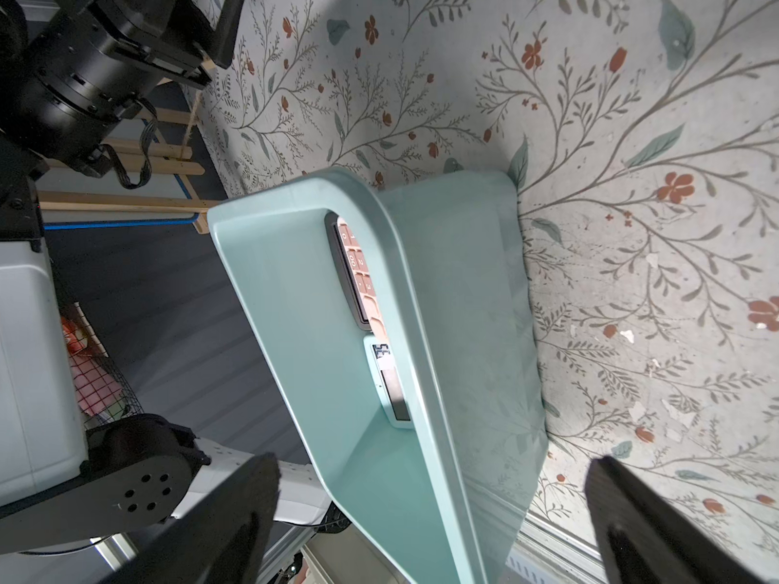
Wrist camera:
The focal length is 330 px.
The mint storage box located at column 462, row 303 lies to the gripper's right.
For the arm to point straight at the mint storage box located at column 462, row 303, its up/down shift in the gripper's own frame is 5 mm up.
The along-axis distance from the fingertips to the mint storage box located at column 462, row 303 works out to 85 mm.
